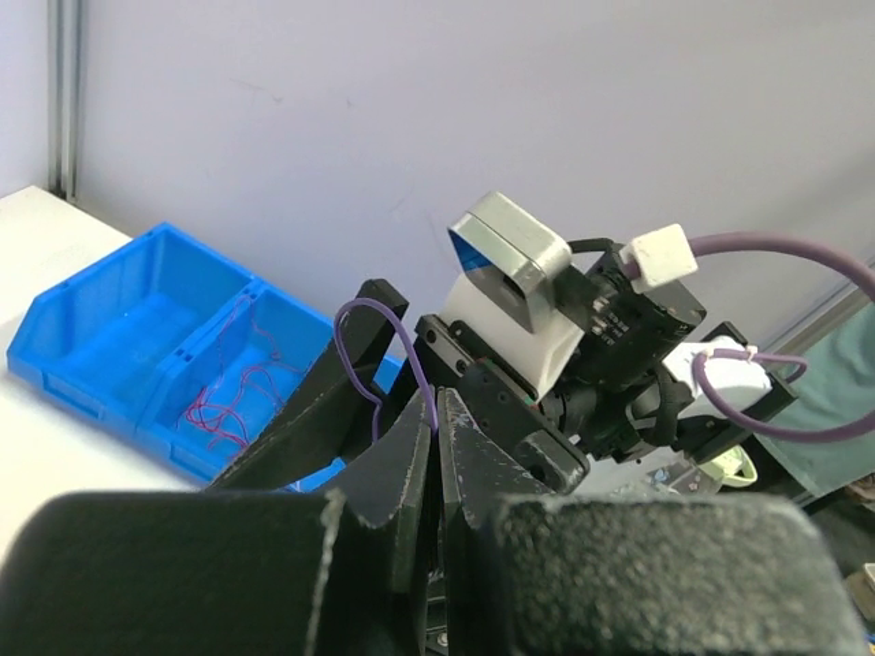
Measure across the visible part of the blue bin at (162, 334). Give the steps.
Actual size ≈ 25.3 cm
Opposite edges: (114, 433), (220, 256)
Size in pixels = √((220 − 114)² + (433 − 256)²) = 206 px
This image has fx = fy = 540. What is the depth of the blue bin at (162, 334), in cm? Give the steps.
Depth = focal length × actual size ÷ size in pixels = 540 × 25.3 ÷ 206 = 66.3 cm
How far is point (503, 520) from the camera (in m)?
0.033
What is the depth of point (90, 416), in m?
0.579
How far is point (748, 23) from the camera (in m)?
0.541
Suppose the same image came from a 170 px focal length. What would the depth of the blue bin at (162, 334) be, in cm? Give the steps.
Depth = focal length × actual size ÷ size in pixels = 170 × 25.3 ÷ 206 = 20.9 cm
